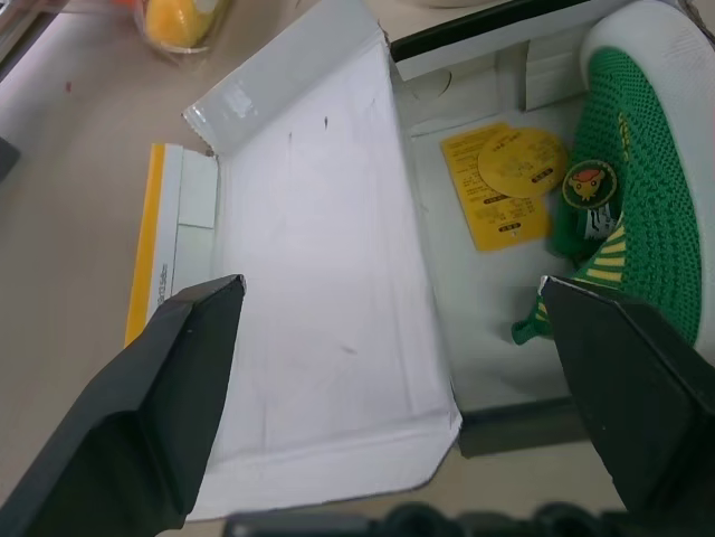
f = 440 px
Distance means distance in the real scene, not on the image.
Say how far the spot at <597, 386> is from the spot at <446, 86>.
19.2 cm.

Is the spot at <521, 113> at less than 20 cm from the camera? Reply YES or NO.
NO.

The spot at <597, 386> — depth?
7.9 cm.

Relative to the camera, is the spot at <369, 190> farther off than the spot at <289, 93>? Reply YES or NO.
NO.

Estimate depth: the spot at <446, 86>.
23.0 cm.

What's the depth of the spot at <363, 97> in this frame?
19.3 cm.

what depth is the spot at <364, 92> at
19.3 cm.

